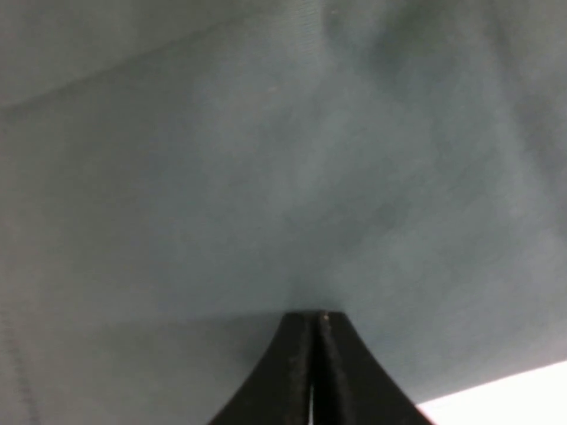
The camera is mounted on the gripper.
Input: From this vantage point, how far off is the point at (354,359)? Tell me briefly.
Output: It's about 92 mm away.
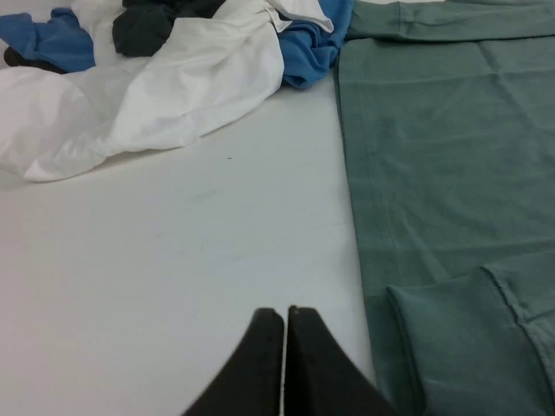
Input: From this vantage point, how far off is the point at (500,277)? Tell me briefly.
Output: It's about 288 mm away.
